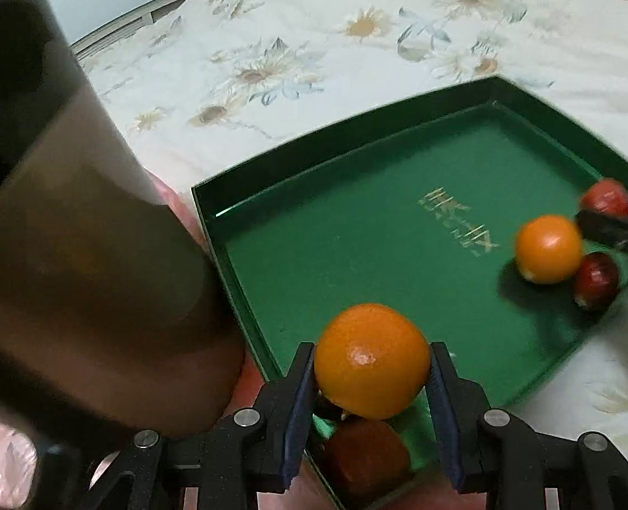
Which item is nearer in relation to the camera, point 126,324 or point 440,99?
point 126,324

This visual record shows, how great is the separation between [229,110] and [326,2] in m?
0.321

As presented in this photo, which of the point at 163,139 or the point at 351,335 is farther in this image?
the point at 163,139

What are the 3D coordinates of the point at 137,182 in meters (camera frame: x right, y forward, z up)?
(-0.072, 0.123, 0.029)

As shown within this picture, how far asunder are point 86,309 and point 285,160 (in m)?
0.185

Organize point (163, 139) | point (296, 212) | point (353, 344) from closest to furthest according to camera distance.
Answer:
1. point (353, 344)
2. point (296, 212)
3. point (163, 139)

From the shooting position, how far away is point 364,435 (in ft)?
0.394

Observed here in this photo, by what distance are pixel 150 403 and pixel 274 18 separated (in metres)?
0.625

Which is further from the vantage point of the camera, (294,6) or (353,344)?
(294,6)

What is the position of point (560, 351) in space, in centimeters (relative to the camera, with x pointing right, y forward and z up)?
(12.9, 14.3, -5.2)

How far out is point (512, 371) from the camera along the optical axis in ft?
0.474

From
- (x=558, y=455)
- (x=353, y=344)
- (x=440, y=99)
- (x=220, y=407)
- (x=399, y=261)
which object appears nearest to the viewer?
(x=558, y=455)

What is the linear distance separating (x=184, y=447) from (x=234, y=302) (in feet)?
0.322

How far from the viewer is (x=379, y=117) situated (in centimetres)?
25.8

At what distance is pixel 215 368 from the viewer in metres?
0.164

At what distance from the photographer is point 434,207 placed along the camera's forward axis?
0.219 metres

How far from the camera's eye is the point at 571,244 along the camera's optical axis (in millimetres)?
140

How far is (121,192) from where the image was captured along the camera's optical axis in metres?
0.109

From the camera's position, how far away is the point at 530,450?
53 millimetres

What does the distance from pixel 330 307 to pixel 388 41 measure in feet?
1.311

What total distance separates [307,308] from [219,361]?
5.7 cm

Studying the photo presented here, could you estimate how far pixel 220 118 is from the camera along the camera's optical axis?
336mm

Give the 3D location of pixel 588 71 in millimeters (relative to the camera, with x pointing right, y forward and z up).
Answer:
(341, 290, 248)
